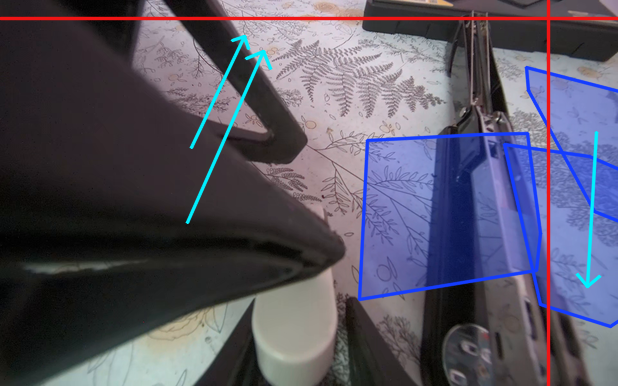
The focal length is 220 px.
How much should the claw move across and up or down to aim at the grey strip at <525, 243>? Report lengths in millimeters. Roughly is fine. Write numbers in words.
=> right by eighty-seven millimetres, up by thirty-one millimetres
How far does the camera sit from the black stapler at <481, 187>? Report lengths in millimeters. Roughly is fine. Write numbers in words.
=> one hundred nine millimetres
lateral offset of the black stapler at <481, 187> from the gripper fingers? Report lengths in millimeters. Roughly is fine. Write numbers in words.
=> right by ninety millimetres
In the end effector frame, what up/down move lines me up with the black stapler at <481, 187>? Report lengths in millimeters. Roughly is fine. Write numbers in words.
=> up by thirty-nine millimetres
